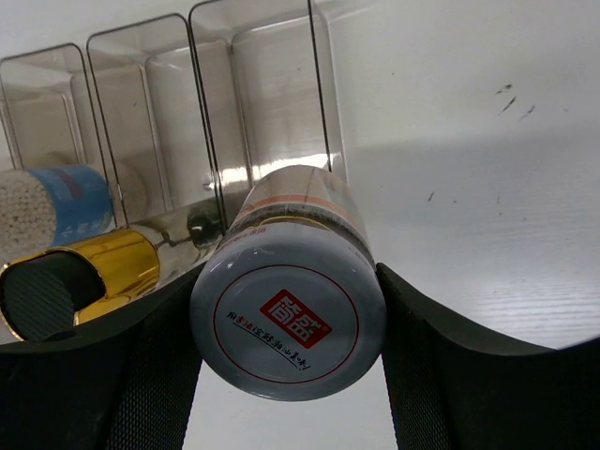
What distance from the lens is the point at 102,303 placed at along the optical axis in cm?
16.4

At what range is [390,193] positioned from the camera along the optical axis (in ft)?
0.921

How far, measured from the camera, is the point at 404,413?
97 mm

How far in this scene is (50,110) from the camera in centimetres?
33.1

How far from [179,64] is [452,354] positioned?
0.305 metres

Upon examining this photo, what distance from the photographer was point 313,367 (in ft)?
0.377

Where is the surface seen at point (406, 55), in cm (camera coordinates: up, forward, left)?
(11.8, 25.8, -6.9)

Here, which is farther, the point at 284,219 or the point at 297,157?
the point at 297,157

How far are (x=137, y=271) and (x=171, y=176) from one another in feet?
0.492

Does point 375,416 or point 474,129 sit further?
point 375,416

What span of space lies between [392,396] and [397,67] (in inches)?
8.83

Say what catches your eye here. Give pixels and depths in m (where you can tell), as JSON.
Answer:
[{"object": "blue band", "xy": [56, 201]}, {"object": "round white lid", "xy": [288, 284], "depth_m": 0.104}, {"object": "red-marked jar", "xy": [288, 322], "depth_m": 0.109}]

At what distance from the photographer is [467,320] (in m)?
0.086

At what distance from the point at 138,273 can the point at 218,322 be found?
0.098m

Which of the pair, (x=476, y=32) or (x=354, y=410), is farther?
(x=354, y=410)

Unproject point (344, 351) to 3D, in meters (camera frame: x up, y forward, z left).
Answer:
(-0.039, 0.112, -0.011)

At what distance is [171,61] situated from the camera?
297mm

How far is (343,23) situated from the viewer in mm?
263
